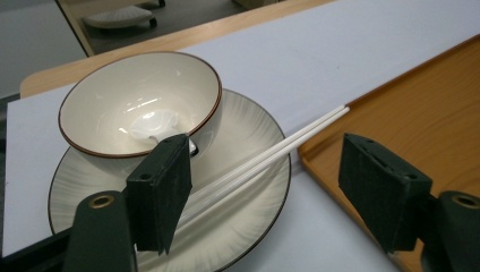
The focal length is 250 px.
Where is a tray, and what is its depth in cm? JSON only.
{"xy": [417, 115], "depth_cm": 25.5}
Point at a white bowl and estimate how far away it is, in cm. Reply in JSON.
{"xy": [152, 83], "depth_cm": 21.7}
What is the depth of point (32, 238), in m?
0.185
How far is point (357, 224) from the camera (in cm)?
18.4
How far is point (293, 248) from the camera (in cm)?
17.5
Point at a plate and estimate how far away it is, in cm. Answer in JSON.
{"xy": [214, 240], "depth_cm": 17.3}
